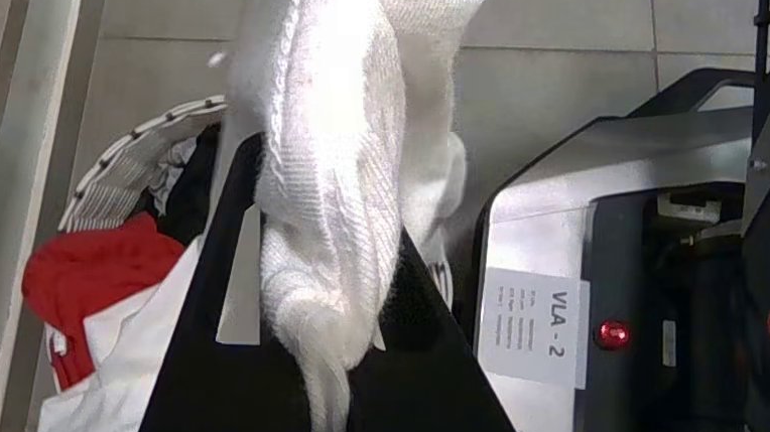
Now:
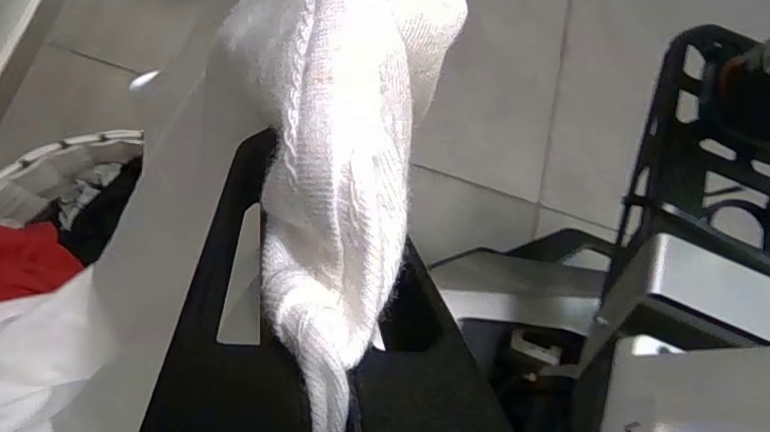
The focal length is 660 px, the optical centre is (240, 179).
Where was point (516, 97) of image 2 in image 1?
out of view
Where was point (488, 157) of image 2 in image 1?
[584, 16]
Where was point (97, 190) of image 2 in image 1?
[180, 169]
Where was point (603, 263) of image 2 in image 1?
[746, 97]
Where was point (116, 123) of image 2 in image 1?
[183, 96]
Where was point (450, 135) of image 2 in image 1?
[535, 5]
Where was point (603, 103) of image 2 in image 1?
out of view
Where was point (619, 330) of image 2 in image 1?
out of view
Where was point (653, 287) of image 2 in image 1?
out of view
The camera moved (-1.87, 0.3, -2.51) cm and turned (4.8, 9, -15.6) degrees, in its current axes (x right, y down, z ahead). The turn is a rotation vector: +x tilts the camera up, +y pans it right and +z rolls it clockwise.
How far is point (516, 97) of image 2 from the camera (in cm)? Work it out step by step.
Same point in image 1: out of view, so can't triangulate
Estimated depth ≈ 110.5 cm
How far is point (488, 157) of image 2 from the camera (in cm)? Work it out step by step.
Same point in image 1: (584, 16)
Lens distortion: small
Without the rotation = (584, 16) rotated by (-4.8, -9, 15.6) degrees = (480, 159)
Disparity in x = 480 − 488 = -8 px, too small to triangulate
Estimated depth ≈ 105.9 cm
